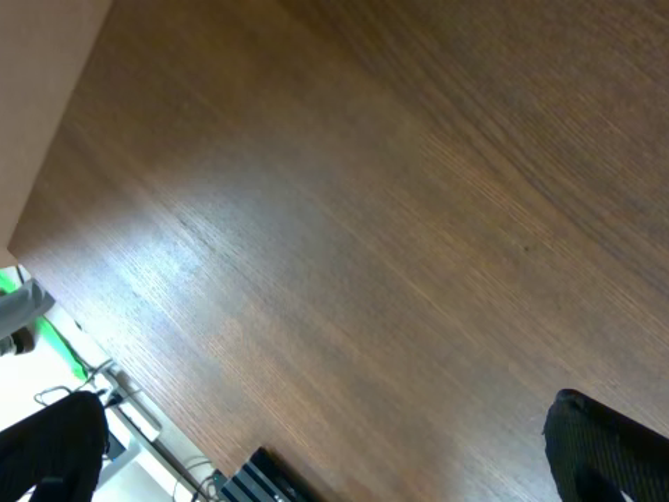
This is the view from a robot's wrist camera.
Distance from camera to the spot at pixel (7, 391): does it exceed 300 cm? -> No
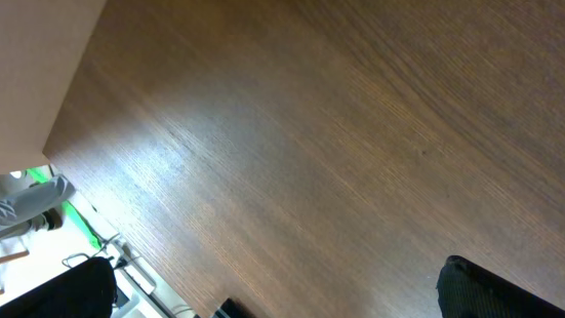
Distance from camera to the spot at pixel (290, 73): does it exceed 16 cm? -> Yes
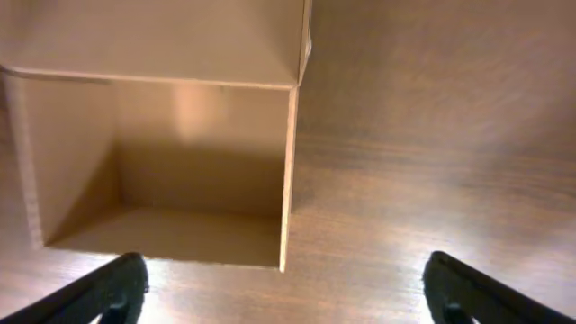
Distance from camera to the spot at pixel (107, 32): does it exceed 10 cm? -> Yes
